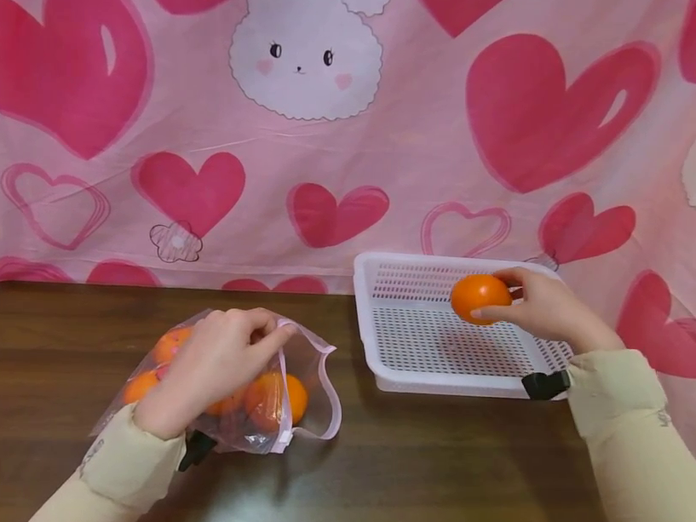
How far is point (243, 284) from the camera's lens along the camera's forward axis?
68.2cm

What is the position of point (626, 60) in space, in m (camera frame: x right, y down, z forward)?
(0.324, -0.262, 0.512)

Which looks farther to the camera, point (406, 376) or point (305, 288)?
point (305, 288)

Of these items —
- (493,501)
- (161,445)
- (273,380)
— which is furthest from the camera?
(493,501)

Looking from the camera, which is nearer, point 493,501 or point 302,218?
point 493,501

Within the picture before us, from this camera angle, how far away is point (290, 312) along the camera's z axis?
692mm

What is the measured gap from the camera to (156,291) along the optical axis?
26.82 inches

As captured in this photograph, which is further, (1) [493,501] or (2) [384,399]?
(2) [384,399]

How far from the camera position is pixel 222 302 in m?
0.70

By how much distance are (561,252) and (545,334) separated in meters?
0.34

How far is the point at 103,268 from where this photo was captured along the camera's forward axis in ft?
2.07

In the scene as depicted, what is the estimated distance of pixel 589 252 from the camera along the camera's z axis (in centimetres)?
70.1

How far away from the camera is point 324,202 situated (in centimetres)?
58.2

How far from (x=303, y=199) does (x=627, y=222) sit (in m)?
0.48

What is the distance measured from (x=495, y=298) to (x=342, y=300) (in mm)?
273

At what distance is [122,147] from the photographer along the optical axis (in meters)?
0.48

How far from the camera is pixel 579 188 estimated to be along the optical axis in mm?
645

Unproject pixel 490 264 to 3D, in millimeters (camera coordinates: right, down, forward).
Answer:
(242, 7, 715)

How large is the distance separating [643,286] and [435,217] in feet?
0.97

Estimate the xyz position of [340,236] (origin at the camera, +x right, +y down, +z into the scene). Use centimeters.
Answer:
(-1.3, -4.4, 63.4)

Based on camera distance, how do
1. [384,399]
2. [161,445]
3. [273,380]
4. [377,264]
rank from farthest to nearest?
[377,264]
[384,399]
[273,380]
[161,445]

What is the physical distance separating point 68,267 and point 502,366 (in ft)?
2.40

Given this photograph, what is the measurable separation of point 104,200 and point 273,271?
28.3 cm
